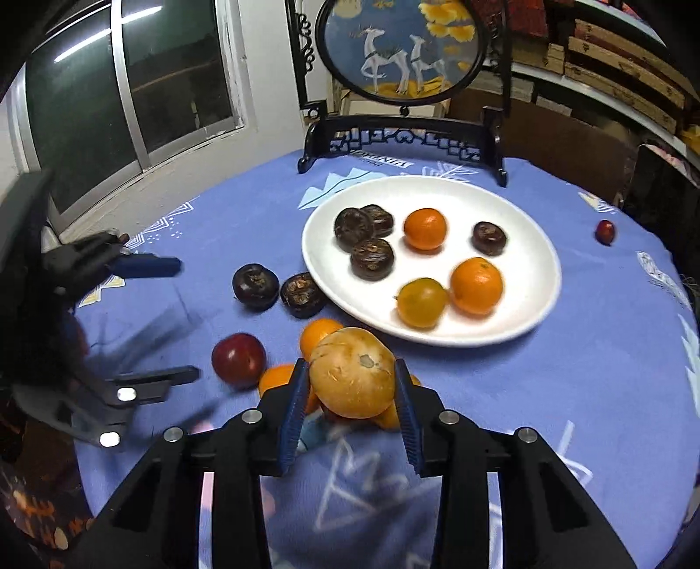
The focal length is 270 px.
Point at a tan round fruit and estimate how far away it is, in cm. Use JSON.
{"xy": [352, 378], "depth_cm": 10.7}
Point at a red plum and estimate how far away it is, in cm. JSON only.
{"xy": [238, 358], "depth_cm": 17.0}
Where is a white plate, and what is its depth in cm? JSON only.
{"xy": [525, 315], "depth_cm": 18.0}
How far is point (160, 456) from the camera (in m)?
0.051
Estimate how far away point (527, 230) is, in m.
0.250
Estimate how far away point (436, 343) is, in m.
0.162
